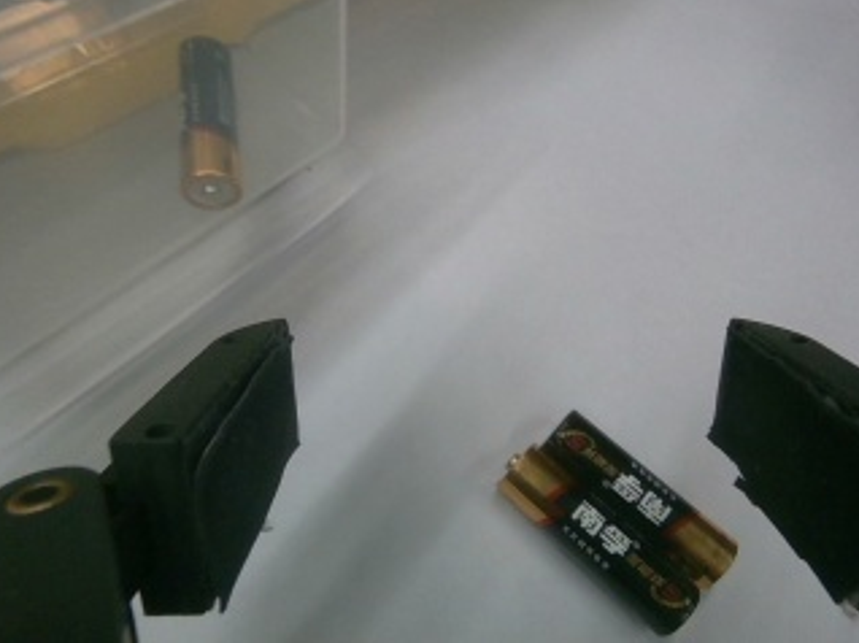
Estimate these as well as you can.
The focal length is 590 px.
the battery located at (212, 163) width, estimated	0.012 meters.
the battery located at (212, 163) camera range	0.137 meters.
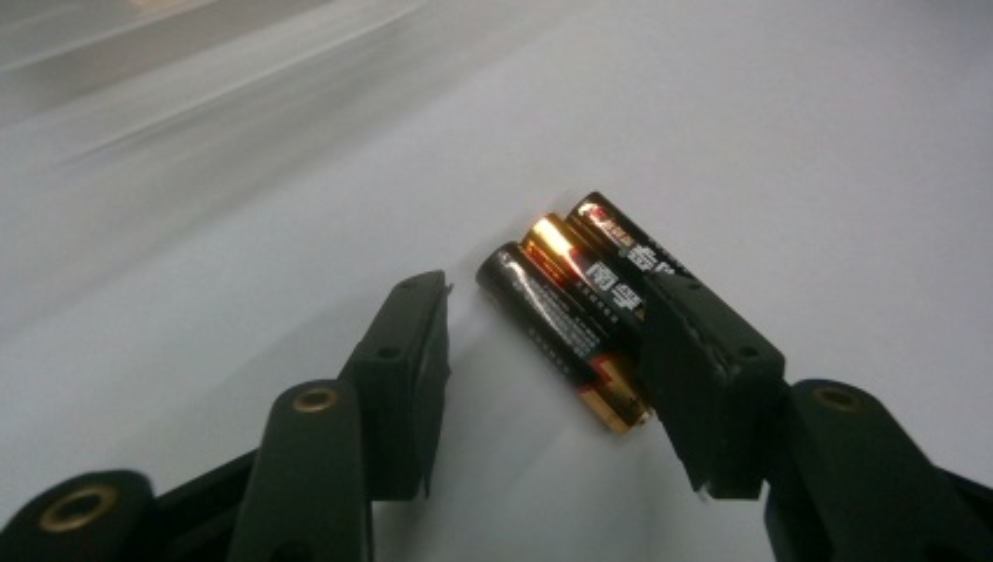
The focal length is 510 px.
the battery located at (523, 289) camera range	0.119 meters.
